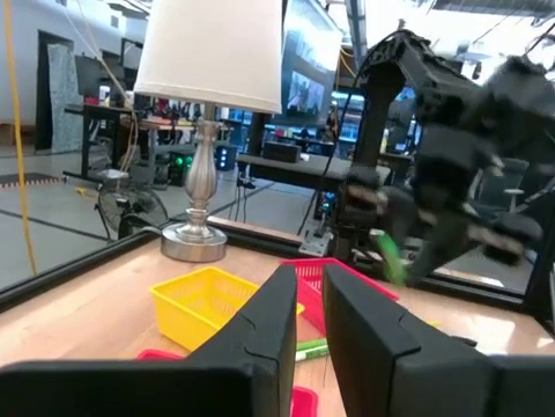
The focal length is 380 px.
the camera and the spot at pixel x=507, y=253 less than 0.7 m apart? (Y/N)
Y
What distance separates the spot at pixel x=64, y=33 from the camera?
4.88 m
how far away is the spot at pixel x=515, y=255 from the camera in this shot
0.34 m
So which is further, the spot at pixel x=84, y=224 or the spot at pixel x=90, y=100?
the spot at pixel x=90, y=100
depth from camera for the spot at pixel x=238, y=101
0.62 m
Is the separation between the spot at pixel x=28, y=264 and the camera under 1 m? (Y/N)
N
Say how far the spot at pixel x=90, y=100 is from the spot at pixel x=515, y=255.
4.66 m
